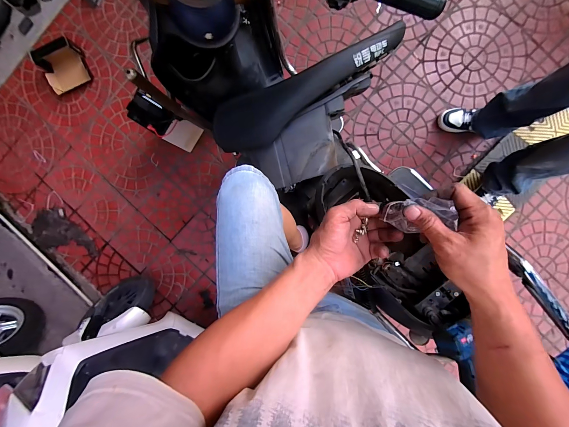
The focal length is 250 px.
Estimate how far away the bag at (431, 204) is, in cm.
32.8
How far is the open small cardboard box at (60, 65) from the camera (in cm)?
130.1
